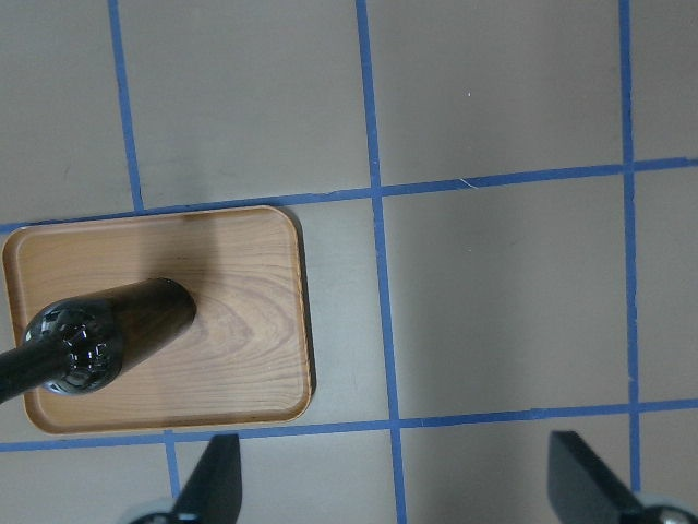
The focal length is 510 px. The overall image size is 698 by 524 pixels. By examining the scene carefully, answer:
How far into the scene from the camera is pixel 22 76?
509 mm

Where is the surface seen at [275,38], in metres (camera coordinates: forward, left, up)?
(0.491, 0.074, 0.218)

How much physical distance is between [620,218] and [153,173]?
18.29 inches

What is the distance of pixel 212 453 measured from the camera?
0.134 metres

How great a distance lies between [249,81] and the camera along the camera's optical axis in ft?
1.631

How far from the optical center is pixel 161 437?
544 millimetres

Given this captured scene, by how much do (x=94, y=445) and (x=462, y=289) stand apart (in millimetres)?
430

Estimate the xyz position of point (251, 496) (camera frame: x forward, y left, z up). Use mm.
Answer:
(546, 108, -251)

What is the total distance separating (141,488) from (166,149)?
36.6 centimetres

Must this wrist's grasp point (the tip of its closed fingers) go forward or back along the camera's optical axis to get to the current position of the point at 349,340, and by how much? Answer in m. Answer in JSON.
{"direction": "forward", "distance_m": 0.360}

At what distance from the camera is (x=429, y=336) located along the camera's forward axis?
1.690 ft

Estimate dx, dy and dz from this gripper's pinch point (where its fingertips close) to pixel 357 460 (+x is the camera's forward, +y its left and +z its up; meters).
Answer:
(0.374, 0.007, -0.150)

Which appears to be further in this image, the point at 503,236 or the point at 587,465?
the point at 503,236

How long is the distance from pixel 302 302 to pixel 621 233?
0.321 metres

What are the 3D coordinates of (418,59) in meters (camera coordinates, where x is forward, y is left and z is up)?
(0.485, -0.064, 0.196)

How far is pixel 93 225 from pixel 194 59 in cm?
19.8

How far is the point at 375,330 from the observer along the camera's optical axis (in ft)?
1.698

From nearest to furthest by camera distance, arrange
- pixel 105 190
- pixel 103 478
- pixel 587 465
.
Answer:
pixel 587 465 → pixel 105 190 → pixel 103 478

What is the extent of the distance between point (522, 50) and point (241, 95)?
274 mm

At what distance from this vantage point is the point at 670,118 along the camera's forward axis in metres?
0.478

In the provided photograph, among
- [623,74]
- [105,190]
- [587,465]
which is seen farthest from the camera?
[105,190]

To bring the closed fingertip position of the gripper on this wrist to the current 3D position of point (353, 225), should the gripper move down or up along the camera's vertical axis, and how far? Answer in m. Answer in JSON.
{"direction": "up", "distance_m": 0.096}

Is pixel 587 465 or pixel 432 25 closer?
pixel 587 465

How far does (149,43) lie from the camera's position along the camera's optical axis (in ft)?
1.635

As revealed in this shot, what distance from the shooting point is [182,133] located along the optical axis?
1.662ft

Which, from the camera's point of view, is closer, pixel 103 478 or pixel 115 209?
pixel 115 209

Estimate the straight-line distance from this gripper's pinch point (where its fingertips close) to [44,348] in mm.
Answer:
274
